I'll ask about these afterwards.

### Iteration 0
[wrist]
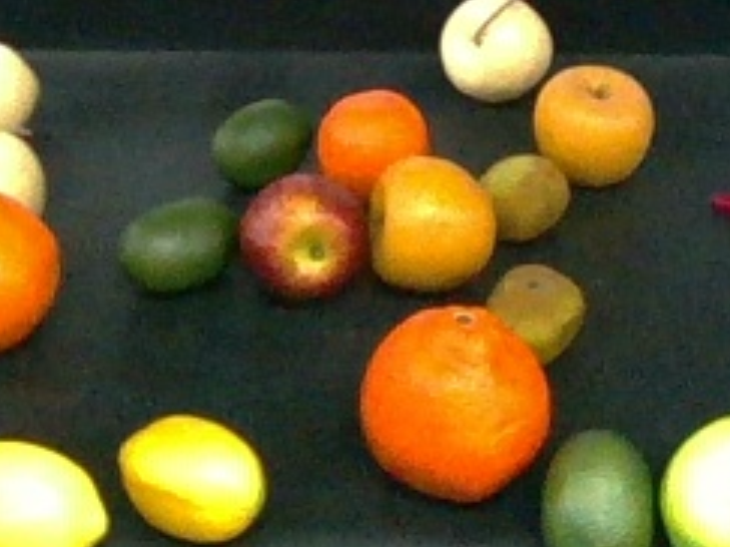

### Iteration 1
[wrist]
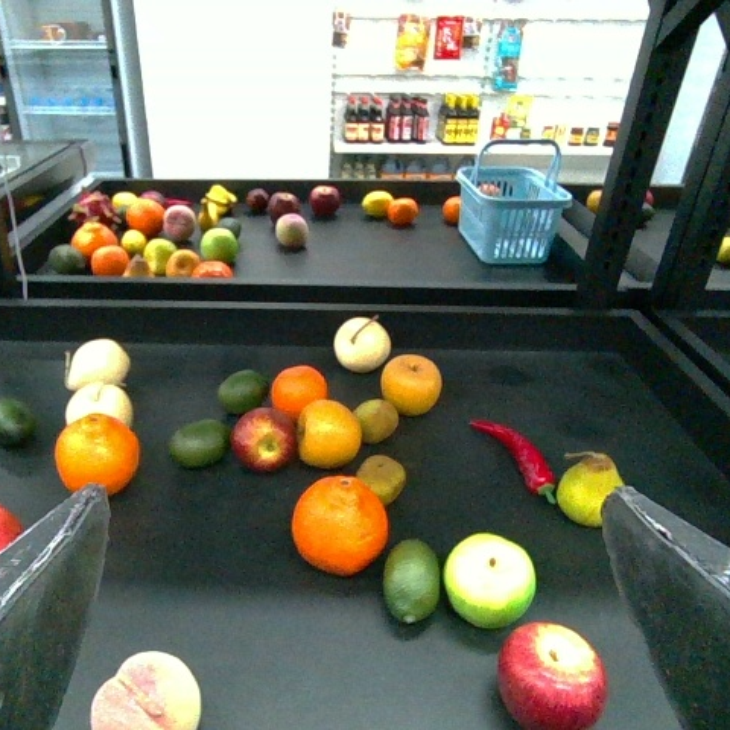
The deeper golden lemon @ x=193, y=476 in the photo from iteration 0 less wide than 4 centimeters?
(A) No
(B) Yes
(A) No
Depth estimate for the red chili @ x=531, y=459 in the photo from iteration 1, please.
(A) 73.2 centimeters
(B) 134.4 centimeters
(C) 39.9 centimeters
(A) 73.2 centimeters
